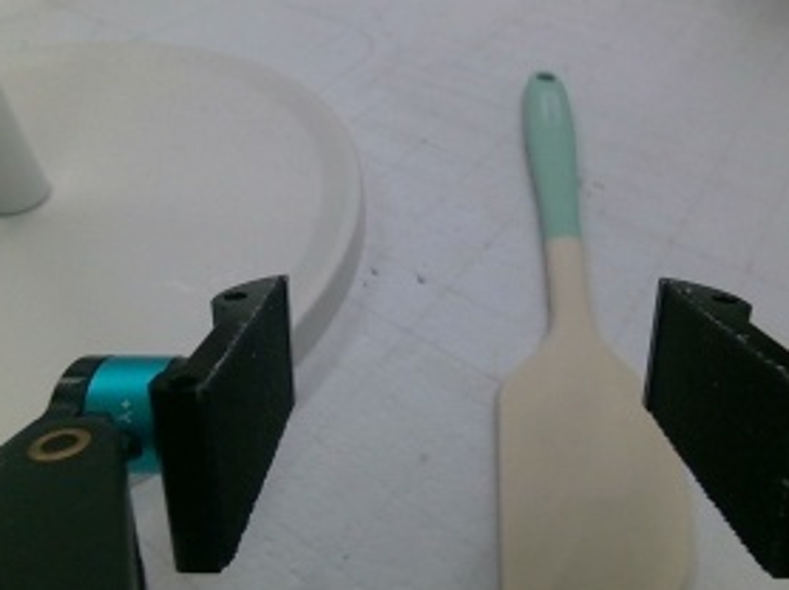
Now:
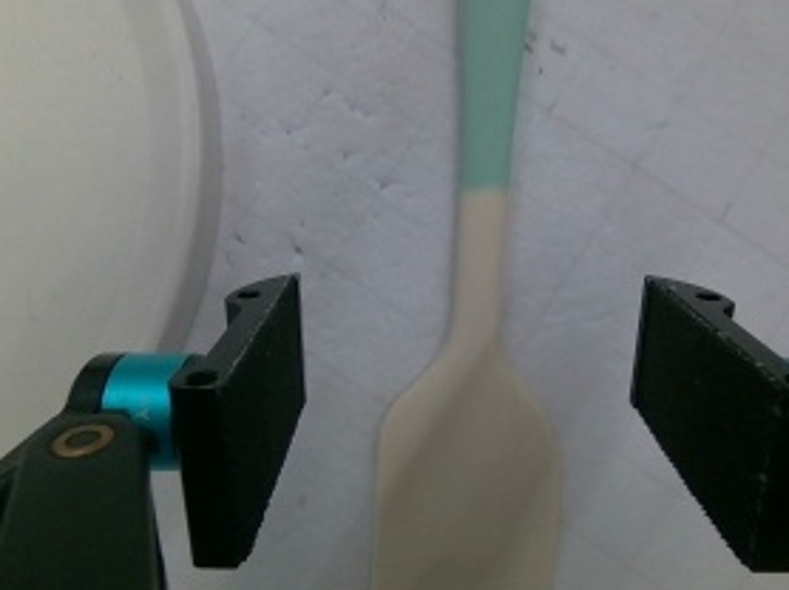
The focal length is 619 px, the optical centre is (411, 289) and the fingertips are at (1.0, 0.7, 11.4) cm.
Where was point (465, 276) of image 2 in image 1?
[558, 292]
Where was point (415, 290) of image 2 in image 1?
[518, 305]
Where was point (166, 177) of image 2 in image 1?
[332, 217]
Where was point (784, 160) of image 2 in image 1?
[780, 242]
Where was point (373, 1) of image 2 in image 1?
[471, 162]
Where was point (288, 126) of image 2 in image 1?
[414, 214]
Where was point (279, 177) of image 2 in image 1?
[407, 239]
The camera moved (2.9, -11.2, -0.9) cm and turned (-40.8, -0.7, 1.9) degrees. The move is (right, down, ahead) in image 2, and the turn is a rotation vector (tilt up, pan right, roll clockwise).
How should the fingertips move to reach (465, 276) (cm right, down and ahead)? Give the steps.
In image 1: (558, 292)
Lens distortion: small
Corrected for the turn = (558, 292) rotated by (40.8, 0.7, -1.9) degrees = (606, -249)
Parallax in y = -249 - 276 = -525 px
Pixels from centre = -249 - 289 = -538 px
Depth = (focal length × move down - pixels from centre × move ahead) / parallax = (619 × (-11.2) - (-538) × (-0.9)) / (-525) = (-6932.8 - 484.2) / (-525) = -7417 / (-525) = 14.1 cm
Right of the camera = (x - centre x) × depth / focal length = (465 - 411) × 14.1 / 619 = 1.2 cm
Down from the camera = (y - centre y) × depth / focal length = (276 - 289) × 14.1 / 619 = -0.3 cm
From the fingertips = (right, down, depth) - fingertips = (1.2, -0.3, 14.1) - (1.0, 0.7, 11.4) = (0.2, -1.0, 2.7) cm
Would closing now pinch that exact spot? no
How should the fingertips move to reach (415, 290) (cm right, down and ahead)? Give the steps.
In image 1: (518, 305)
Lens distortion: small
Corrected for the turn = (518, 305) rotated by (40.8, 0.7, -1.9) degrees = (551, -224)
Parallax in y = -224 - 290 = -514 px
Pixels from centre = -224 - 289 = -513 px
Depth = (focal length × move down - pixels from centre × move ahead) / parallax = (619 × (-11.2) - (-513) × (-0.9)) / (-514) = (-6932.8 - 461.7) / (-514) = -7394.5 / (-514) = 14.4 cm
Right of the camera = (x - centre x) × depth / focal length = (415 - 411) × 14.4 / 619 = 0.1 cm
Down from the camera = (y - centre y) × depth / focal length = (290 - 289) × 14.4 / 619 = 0.0 cm
From the fingertips = (right, down, depth) - fingertips = (0.1, 0.0, 14.4) - (1.0, 0.7, 11.4) = (-0.9, -0.7, 3.0) cm
Would closing now pinch that exact spot? no
